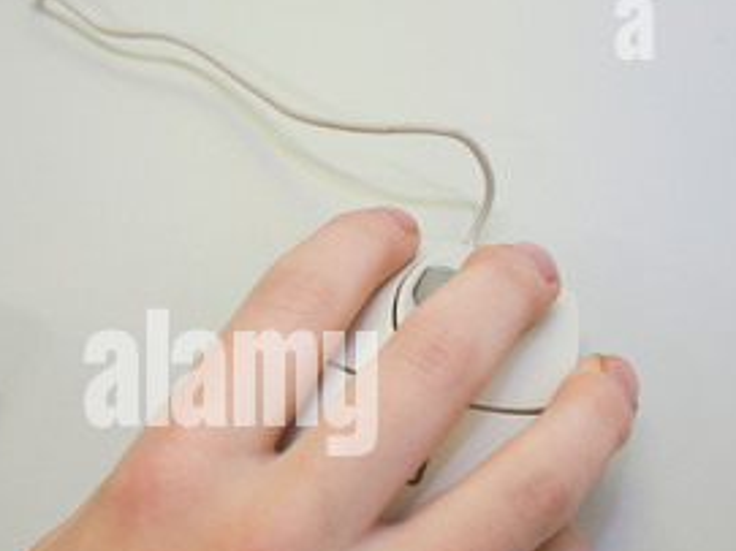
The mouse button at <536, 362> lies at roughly 0.31 meters from the camera.
